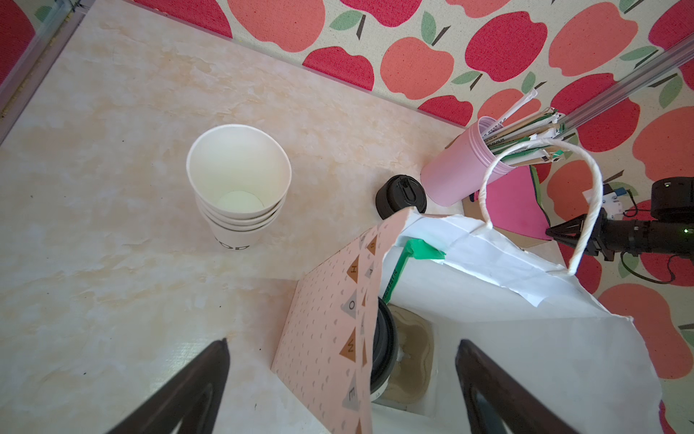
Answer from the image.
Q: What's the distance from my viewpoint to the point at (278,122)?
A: About 17.8 inches from the camera.
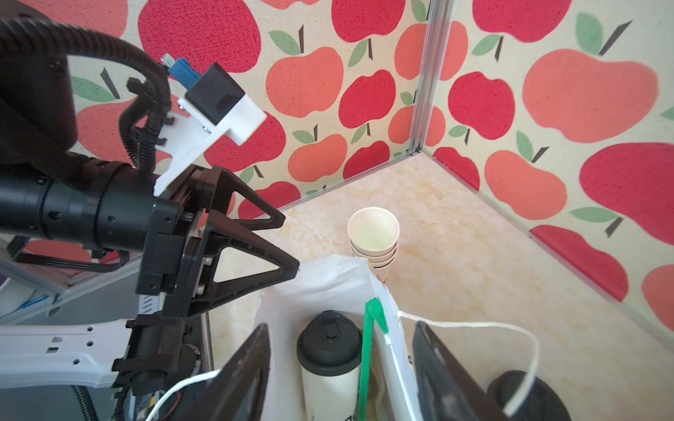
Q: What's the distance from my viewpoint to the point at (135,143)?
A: About 6.7 inches from the camera.
